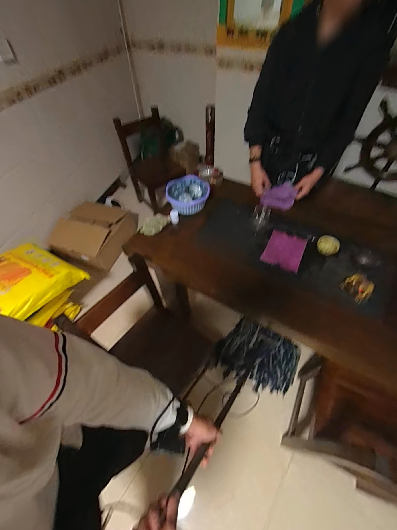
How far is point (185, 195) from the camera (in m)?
1.117
